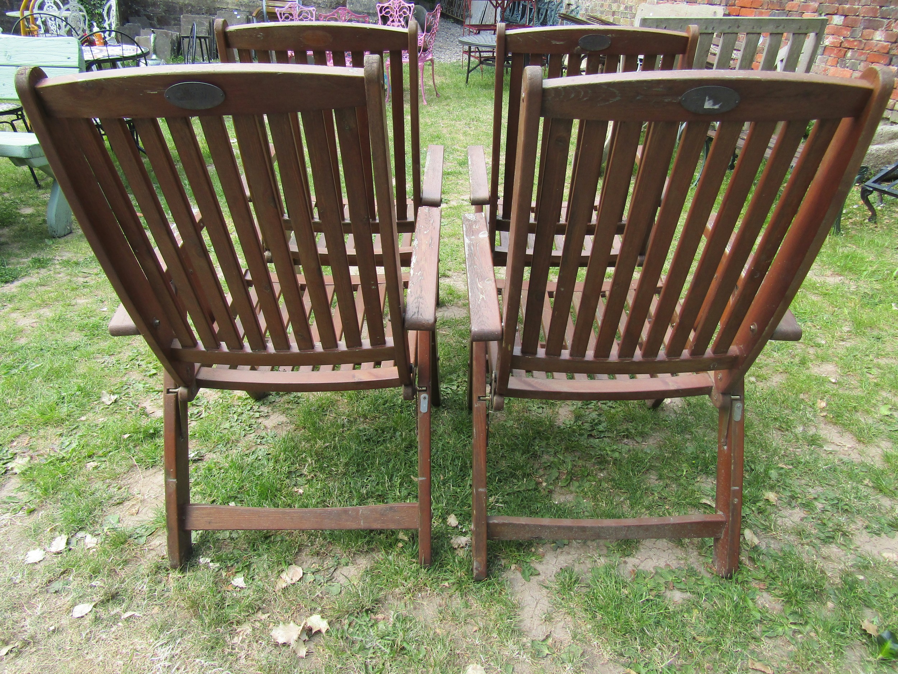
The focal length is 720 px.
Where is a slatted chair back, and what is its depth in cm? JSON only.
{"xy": [219, 236], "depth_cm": 119.5}
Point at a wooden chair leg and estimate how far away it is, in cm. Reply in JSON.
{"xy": [480, 460], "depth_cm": 141.6}
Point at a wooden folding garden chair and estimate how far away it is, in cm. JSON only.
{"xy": [681, 257], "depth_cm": 120.3}
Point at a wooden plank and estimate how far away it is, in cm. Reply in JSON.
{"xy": [676, 83], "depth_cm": 98.7}
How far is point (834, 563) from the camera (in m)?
1.50
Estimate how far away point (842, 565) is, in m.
1.49
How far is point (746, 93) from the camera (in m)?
0.99
